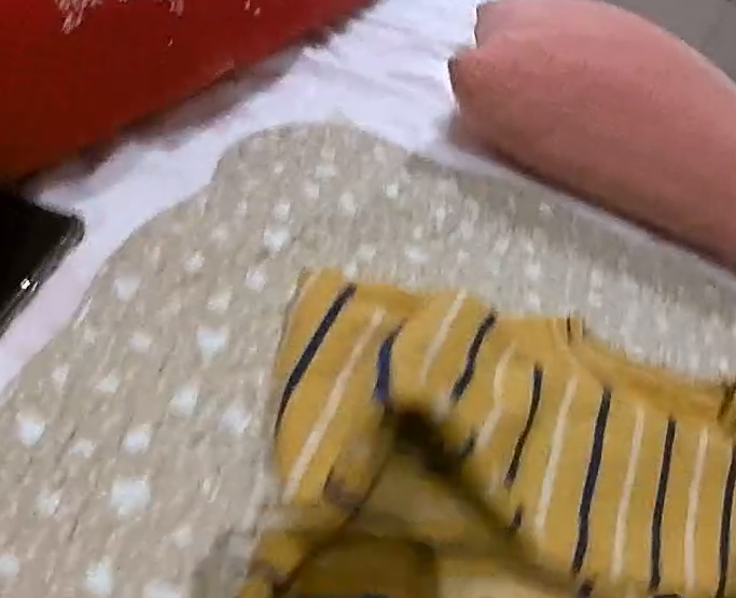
1. Of the two, the surface at (54, 381) and the surface at (730, 151), which is closest to the camera?
The surface at (54, 381) is closer to the camera.
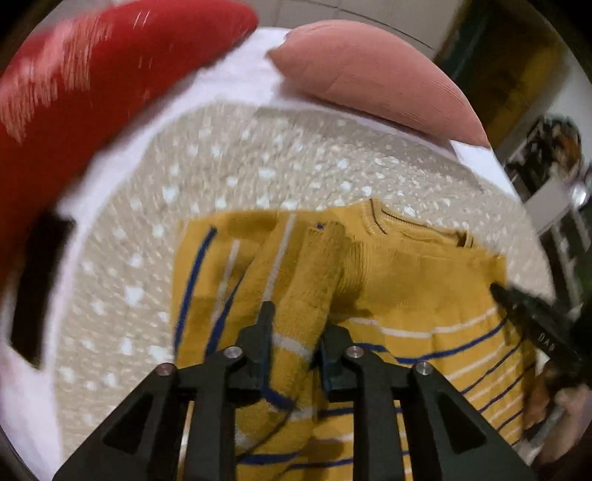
2. Of the two, the surface at (439, 199) and the surface at (201, 382), which is closest to the camera?
The surface at (201, 382) is closer to the camera.
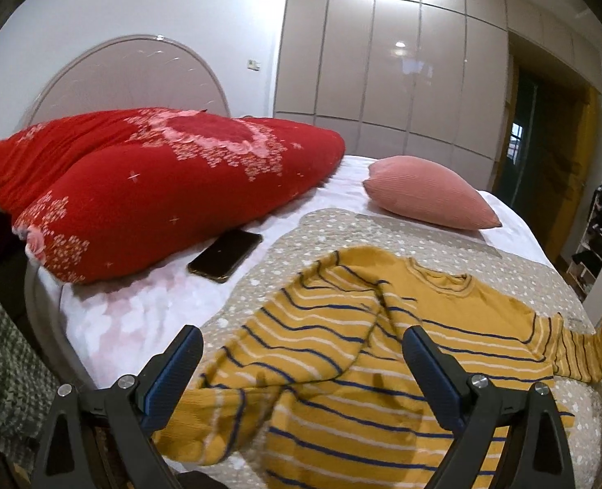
3. Of the two, the surface at (453, 396) and the surface at (376, 421), which is closest to the camera?
The surface at (453, 396) is closer to the camera.
